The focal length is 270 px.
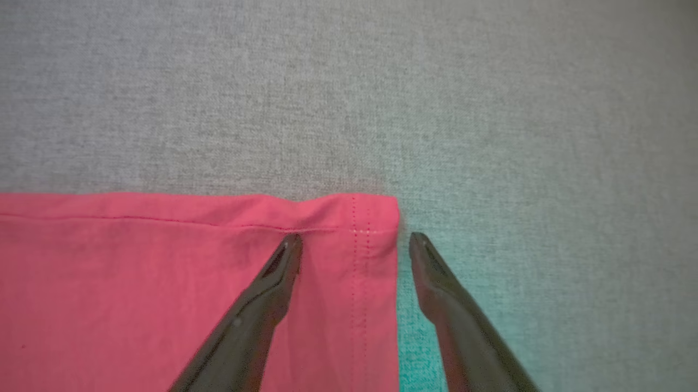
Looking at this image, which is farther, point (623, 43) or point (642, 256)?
point (623, 43)

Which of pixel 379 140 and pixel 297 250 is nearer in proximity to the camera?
pixel 297 250

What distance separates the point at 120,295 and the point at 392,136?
13.9cm

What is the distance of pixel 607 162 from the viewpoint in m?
0.137

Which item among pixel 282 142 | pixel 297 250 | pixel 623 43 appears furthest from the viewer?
pixel 623 43

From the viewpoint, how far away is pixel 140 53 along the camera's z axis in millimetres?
132

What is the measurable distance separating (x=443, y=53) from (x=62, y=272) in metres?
0.206

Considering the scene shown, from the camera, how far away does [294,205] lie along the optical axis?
11.9 cm

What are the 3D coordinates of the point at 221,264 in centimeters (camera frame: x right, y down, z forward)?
(-5.5, 2.0, 11.5)

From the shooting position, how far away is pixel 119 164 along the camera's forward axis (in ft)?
0.394

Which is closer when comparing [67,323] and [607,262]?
[67,323]

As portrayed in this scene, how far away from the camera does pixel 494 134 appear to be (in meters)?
0.134

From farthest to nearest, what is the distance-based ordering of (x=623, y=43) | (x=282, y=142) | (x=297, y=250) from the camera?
(x=623, y=43) → (x=282, y=142) → (x=297, y=250)

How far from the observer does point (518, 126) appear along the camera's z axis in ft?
0.446

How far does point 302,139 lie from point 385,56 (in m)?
0.063

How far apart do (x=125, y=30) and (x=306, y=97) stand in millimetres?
105

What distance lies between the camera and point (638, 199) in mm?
135

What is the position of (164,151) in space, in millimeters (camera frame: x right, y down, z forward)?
(-85, -31, 122)

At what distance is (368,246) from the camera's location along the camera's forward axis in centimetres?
11.6

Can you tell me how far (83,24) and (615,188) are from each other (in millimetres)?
295

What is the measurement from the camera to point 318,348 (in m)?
0.112

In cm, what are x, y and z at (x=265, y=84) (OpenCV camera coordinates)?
(-4.1, -6.6, 13.1)

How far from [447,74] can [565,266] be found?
11.2cm
